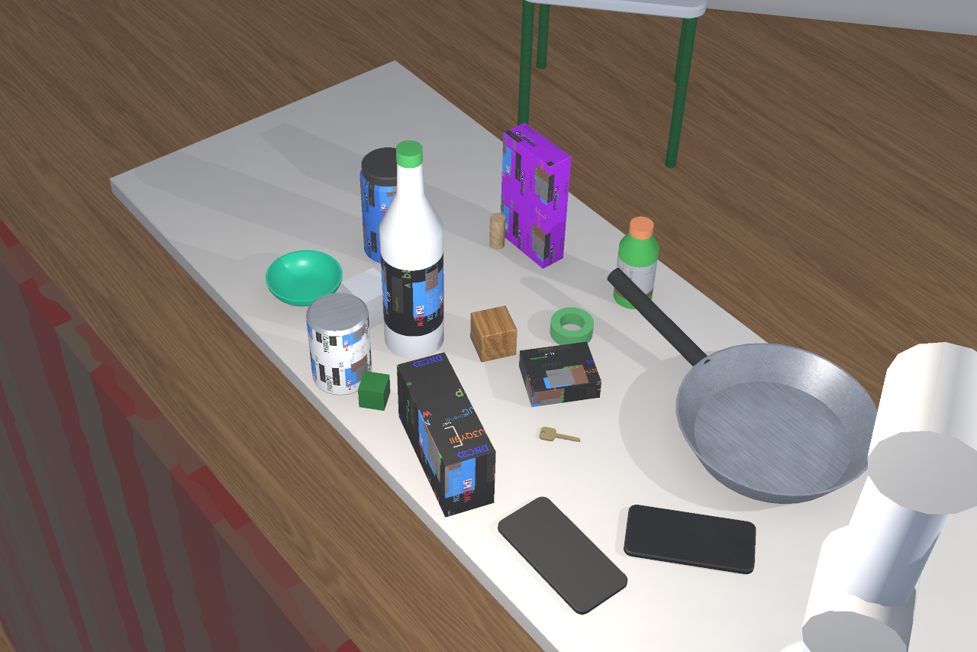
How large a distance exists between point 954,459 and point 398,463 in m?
0.730

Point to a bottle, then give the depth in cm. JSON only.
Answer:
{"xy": [412, 263], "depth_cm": 157.3}

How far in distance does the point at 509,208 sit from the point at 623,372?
0.292 m

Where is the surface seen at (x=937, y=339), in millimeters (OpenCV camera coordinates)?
(992, 30, 2950)

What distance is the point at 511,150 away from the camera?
174.5 centimetres

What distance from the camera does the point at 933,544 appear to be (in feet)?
3.666

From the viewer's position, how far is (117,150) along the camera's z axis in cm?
337.7

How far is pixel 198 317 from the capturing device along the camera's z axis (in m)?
2.953

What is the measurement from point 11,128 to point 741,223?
1869mm

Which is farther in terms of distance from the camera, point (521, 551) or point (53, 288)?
point (521, 551)

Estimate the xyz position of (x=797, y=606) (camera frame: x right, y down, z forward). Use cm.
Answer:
(33.1, 30.1, 143.4)

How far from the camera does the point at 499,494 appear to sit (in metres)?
1.535

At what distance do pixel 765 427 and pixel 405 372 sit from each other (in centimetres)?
44.1

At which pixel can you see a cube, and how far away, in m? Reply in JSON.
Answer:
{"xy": [493, 334], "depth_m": 1.655}

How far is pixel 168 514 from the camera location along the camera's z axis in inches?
34.41

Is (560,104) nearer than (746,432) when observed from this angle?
No

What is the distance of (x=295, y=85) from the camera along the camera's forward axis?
359.9 cm

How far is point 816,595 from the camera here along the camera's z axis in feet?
3.925

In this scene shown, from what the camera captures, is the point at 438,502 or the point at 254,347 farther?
the point at 254,347
